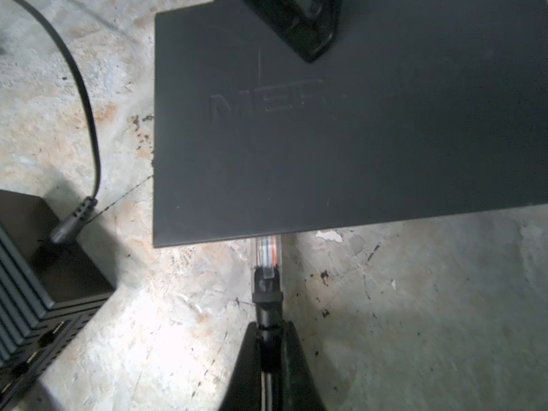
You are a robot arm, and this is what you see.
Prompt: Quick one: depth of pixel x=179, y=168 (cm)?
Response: 9.3 cm

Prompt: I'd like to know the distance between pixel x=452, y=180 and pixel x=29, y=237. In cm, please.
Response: 16.9 cm

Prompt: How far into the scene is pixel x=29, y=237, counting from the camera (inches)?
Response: 3.8 in

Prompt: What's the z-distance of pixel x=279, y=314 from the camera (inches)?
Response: 3.4 in

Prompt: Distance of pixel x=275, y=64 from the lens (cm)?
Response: 9.9 cm

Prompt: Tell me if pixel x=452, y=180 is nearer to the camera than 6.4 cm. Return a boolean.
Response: False

